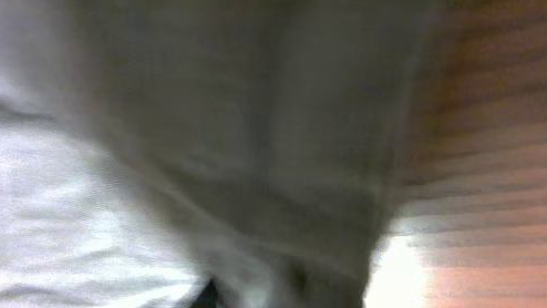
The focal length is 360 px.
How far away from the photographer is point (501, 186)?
0.070 meters

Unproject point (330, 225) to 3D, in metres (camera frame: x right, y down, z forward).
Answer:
(0.013, 0.016, 0.082)

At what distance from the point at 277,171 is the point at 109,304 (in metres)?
0.075

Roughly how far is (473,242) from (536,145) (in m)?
0.025

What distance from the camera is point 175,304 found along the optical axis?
0.105 m

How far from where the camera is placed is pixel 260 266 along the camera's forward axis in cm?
9.0

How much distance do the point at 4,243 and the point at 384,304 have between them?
108 millimetres

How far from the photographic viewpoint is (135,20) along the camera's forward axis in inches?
2.53

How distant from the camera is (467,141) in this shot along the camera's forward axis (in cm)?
6.7

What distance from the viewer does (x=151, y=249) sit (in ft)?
0.309

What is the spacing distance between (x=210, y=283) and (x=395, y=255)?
0.151ft

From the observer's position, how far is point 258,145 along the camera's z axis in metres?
0.075

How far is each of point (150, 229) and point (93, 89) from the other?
38 millimetres

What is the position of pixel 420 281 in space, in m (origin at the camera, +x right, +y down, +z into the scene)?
(0.036, 0.032, 0.088)

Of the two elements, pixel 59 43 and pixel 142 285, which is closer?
pixel 59 43

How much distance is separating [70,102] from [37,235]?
47mm

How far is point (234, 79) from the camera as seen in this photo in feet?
0.225

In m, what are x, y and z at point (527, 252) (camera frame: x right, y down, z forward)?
(0.055, 0.021, 0.078)

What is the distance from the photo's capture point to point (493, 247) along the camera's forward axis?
0.079 metres
